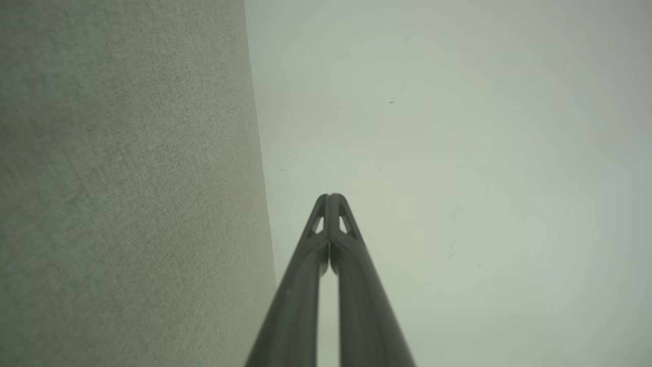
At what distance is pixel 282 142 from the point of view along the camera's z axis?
1.853 feet

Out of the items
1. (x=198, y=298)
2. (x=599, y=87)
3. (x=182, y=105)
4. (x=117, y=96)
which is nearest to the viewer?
(x=117, y=96)

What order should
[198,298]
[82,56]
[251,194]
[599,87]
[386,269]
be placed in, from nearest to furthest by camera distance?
1. [82,56]
2. [198,298]
3. [251,194]
4. [599,87]
5. [386,269]

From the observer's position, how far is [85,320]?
0.406 feet

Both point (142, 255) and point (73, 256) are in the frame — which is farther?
point (142, 255)

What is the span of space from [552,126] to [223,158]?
0.636 meters

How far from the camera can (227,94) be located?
259 millimetres

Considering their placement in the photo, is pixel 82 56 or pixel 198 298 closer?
pixel 82 56

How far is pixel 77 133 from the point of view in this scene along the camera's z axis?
4.47 inches

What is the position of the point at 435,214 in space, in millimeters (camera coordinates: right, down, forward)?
(284, 57, 638)

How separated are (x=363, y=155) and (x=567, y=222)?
0.570 meters

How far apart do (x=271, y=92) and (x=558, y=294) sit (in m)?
1.047

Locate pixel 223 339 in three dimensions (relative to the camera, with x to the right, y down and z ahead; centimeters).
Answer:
(-12.5, 17.9, 29.3)

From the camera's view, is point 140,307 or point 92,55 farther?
point 140,307

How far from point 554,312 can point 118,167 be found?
1182mm

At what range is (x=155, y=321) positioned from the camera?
0.175 m

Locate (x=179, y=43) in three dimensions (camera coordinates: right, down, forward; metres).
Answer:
(-0.109, -0.111, 0.178)

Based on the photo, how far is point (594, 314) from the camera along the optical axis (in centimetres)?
77.6

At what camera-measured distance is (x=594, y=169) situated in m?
0.534

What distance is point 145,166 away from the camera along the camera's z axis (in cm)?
15.7

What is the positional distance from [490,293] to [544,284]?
0.163 m

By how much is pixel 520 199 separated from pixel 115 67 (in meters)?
0.757

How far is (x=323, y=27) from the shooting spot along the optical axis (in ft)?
1.460
